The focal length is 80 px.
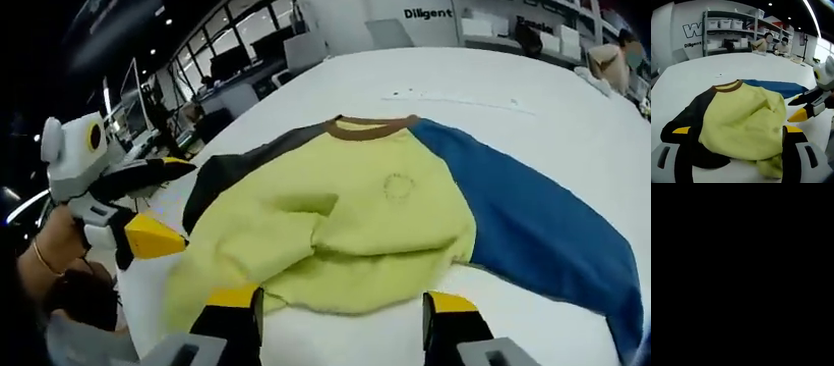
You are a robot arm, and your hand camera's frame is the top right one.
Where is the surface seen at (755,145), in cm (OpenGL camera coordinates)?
(2.8, -10.2, -12.9)

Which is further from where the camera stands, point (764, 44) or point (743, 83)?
point (764, 44)

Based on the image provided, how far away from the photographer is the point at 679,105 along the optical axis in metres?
0.223

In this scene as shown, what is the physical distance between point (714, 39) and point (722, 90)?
8.257ft

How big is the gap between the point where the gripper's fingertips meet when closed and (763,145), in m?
0.073

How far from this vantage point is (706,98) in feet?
0.857

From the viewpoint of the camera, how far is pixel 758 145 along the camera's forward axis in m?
0.128

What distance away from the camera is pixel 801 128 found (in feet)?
0.600

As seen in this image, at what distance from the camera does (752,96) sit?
0.284 metres

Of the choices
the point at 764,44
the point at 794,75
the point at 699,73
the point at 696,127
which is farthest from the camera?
the point at 764,44

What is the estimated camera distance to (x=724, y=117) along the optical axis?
0.205 m

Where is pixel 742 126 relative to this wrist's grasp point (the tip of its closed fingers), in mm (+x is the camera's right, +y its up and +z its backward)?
(11, -36, -64)

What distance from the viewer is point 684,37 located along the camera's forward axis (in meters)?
1.456

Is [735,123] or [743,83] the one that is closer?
[735,123]

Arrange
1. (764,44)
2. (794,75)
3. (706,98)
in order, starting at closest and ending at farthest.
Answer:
(706,98) < (794,75) < (764,44)

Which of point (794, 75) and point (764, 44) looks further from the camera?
point (764, 44)

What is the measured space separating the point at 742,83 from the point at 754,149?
0.268 metres

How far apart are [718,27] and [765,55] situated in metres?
1.571

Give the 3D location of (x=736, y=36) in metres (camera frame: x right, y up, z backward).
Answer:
(-0.192, 1.967, -2.379)

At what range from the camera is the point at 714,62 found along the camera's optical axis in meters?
0.622

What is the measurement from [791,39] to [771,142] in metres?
5.180

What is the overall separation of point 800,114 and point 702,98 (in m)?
0.296

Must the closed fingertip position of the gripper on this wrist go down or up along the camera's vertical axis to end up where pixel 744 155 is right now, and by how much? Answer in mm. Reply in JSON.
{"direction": "down", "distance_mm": 67}

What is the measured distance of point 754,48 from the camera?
1.830 meters

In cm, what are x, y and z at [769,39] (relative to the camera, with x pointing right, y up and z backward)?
(74.7, 139.3, -176.8)

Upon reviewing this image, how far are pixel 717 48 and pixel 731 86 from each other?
1.866 meters

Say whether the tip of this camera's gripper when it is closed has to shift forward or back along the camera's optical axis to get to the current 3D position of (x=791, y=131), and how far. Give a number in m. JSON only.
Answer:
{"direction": "back", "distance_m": 0.047}
